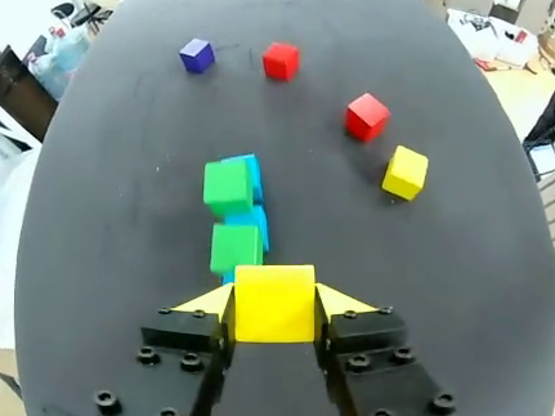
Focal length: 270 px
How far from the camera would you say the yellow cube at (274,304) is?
Close to 9.5 centimeters.
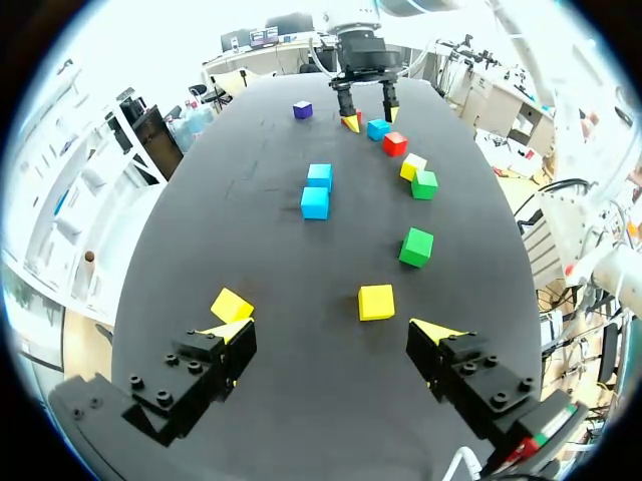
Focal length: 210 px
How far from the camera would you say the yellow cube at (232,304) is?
Close to 19.4 centimeters.
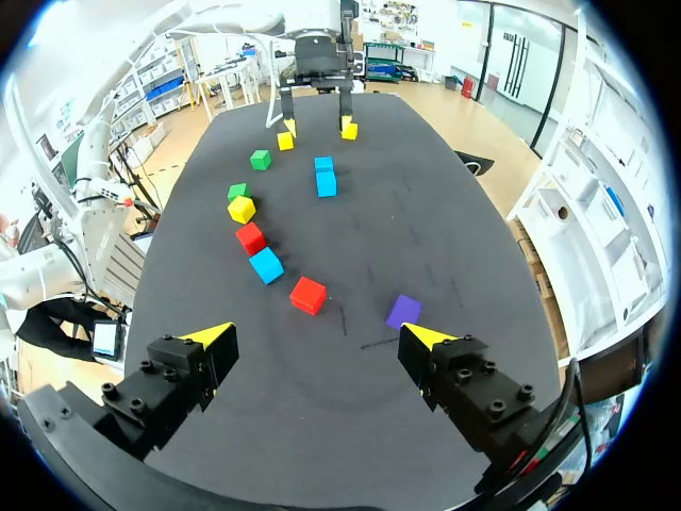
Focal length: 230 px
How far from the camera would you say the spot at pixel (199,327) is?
Close to 25.3 centimeters.
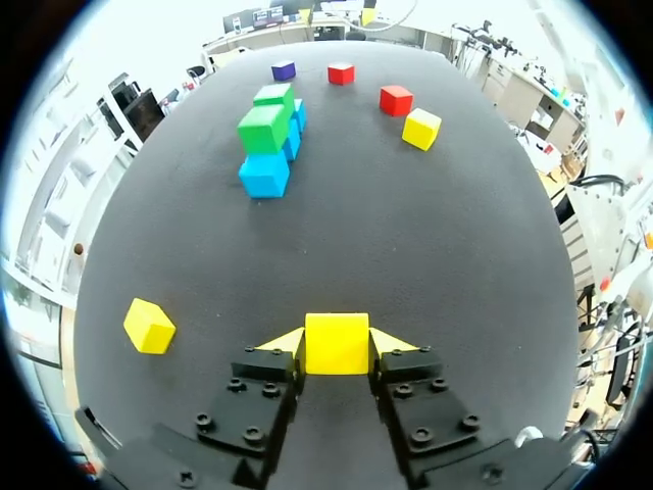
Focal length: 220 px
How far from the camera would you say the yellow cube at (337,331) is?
Close to 9.5 centimeters.
